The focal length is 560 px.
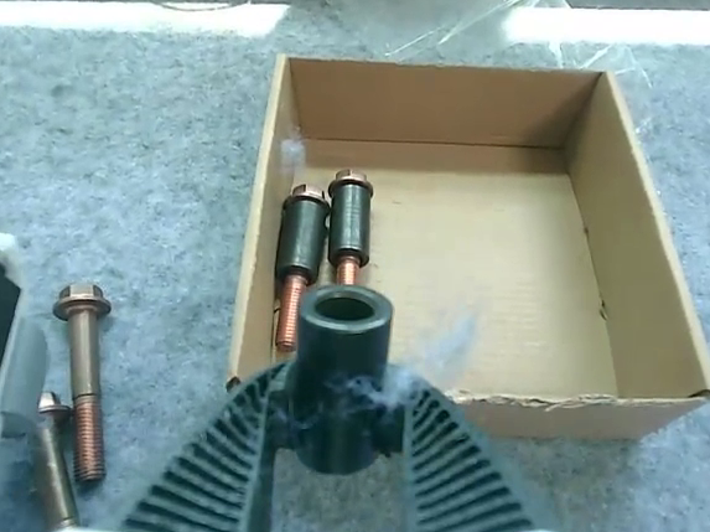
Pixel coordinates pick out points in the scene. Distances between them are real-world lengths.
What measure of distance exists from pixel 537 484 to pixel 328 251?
12.2 centimetres

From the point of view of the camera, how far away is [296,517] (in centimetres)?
19.4

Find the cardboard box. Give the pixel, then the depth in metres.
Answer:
[653, 259], 0.204 metres

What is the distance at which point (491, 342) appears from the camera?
0.755ft

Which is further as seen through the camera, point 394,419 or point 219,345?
point 219,345

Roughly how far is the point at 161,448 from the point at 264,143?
0.119 meters

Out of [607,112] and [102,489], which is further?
[607,112]

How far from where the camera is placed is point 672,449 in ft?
0.692

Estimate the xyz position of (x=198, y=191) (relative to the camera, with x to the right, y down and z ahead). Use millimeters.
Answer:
(-74, -35, 269)

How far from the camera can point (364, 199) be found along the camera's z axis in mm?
248

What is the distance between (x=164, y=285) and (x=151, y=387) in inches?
1.78

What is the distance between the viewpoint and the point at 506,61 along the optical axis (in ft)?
1.081

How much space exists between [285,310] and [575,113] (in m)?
0.170

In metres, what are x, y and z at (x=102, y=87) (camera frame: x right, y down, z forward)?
(-0.135, -0.095, 0.305)

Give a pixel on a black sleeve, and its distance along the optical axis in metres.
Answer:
[347,344], 0.106 metres

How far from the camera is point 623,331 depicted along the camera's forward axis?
22.1 cm

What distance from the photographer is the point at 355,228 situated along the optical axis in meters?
0.238

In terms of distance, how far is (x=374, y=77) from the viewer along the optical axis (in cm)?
25.5

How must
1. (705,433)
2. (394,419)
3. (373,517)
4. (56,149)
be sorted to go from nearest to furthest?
(394,419) < (373,517) < (705,433) < (56,149)
